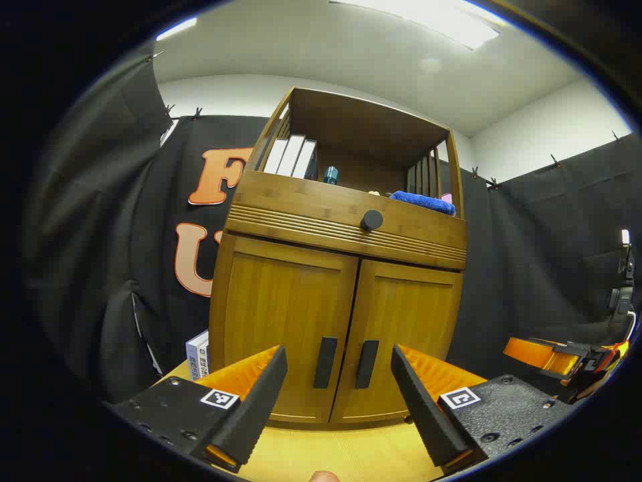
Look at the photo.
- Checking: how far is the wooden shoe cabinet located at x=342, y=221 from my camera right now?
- about 41.7 centimeters
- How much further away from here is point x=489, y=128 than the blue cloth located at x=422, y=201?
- about 102.3 centimeters
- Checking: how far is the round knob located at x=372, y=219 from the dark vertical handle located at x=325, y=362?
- about 32.1 centimeters
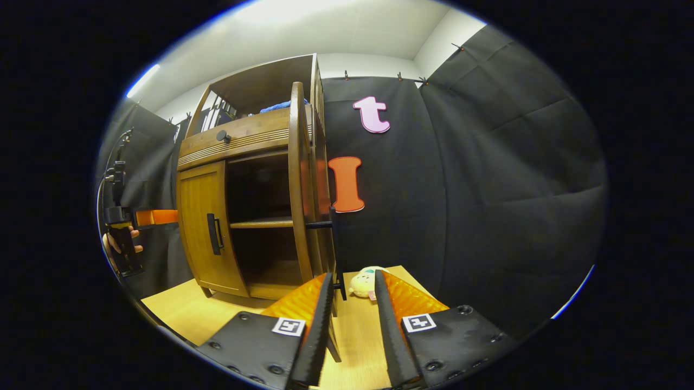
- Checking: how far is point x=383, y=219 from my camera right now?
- about 92.8 centimeters
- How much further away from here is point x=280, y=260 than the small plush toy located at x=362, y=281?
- about 17.5 centimeters
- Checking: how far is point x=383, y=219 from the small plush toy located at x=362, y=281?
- about 42.2 centimeters
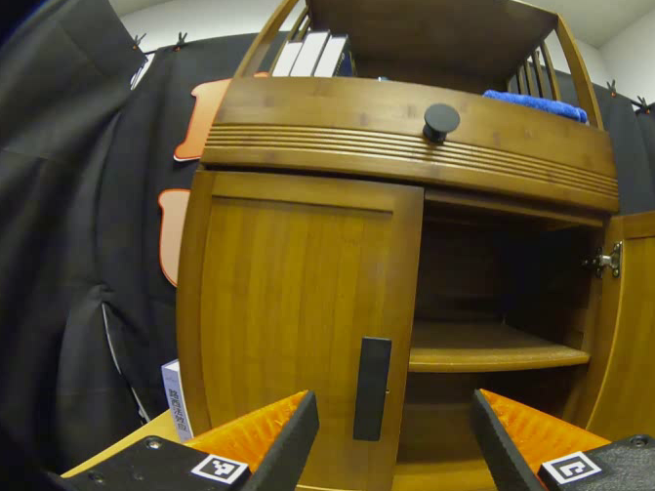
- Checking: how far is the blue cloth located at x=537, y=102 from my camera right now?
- about 32.7 centimeters
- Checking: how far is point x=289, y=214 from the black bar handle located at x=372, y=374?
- about 20.5 centimeters
